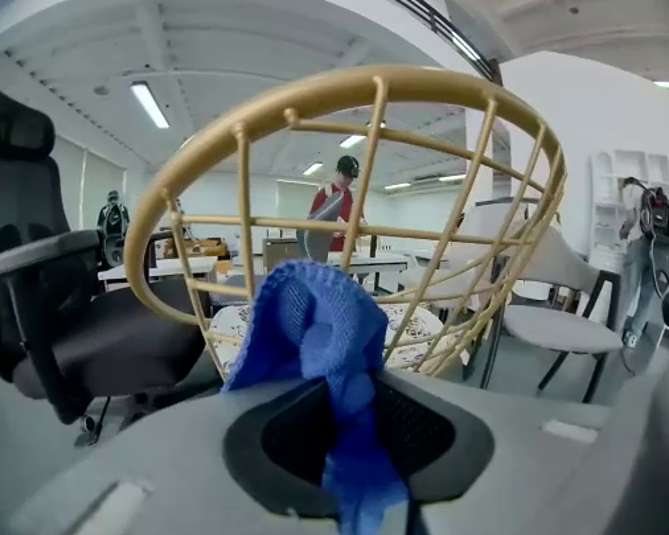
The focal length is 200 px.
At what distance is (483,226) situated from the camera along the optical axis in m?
0.973

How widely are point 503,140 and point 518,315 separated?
12.310 ft

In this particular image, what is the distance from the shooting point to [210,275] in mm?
1002

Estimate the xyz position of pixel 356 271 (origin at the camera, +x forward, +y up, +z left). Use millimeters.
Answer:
(1316, -26, -144)

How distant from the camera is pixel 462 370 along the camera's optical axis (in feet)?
2.736

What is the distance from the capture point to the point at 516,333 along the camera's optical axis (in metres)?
0.412

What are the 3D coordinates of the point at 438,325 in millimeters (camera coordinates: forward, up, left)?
(369, -119, -211)

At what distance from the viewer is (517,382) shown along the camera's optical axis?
0.723 metres

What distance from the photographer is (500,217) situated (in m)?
0.869

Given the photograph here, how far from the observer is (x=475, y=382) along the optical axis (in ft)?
2.514

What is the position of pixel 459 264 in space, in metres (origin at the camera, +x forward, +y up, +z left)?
(1.118, 0.021, -0.777)

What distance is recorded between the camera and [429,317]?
39.4 cm

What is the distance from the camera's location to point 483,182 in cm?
182.9
